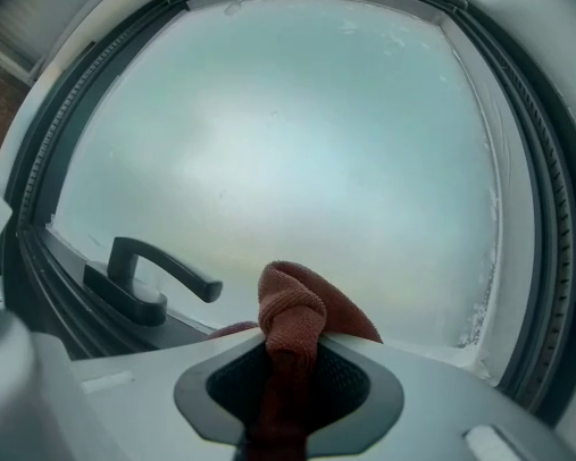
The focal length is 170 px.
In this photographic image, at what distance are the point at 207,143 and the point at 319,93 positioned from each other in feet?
0.438

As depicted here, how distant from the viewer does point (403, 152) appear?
0.478ft

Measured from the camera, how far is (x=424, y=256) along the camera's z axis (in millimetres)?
128

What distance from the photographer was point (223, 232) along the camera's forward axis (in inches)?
5.80

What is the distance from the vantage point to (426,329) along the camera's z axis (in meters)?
0.116

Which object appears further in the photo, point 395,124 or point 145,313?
point 395,124

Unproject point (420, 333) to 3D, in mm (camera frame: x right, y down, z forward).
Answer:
(123, 92, 116)

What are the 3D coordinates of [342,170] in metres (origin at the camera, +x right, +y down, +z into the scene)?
(0.048, -0.054, 0.147)

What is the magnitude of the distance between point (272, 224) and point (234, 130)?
4.38 inches

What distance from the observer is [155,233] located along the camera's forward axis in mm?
155

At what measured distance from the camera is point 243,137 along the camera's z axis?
16.3cm

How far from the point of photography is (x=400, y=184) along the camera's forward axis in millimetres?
141

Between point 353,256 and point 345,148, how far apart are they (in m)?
0.101

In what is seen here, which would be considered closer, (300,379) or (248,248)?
(300,379)

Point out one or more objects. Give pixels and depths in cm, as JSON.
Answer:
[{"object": "handle", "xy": [176, 267], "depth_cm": 9.5}]

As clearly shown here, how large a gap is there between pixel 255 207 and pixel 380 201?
0.110 meters

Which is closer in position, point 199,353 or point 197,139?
point 199,353

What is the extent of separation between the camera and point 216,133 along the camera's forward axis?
0.168m
